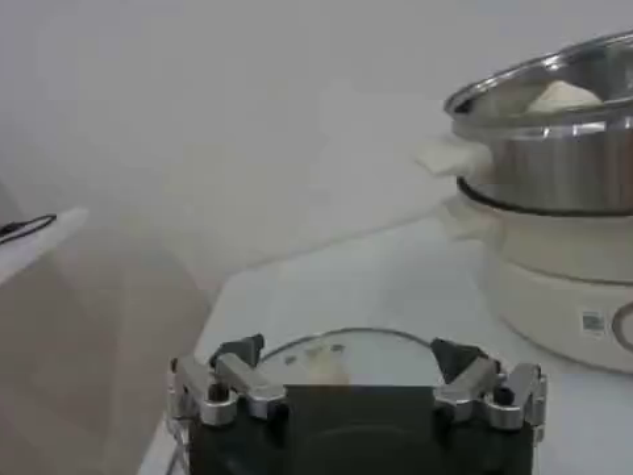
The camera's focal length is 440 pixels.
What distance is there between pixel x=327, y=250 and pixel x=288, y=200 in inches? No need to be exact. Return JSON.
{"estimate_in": 4}
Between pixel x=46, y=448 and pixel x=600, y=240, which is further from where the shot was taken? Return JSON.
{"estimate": "pixel x=46, y=448"}
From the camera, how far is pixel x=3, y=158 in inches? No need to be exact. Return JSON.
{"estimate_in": 29}
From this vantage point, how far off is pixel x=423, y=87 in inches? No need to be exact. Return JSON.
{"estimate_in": 25}
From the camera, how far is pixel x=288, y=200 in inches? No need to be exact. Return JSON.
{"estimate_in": 29}
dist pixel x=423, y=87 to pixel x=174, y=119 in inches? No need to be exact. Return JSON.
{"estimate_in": 15}
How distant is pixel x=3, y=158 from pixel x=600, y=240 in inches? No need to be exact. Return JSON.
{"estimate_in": 34}
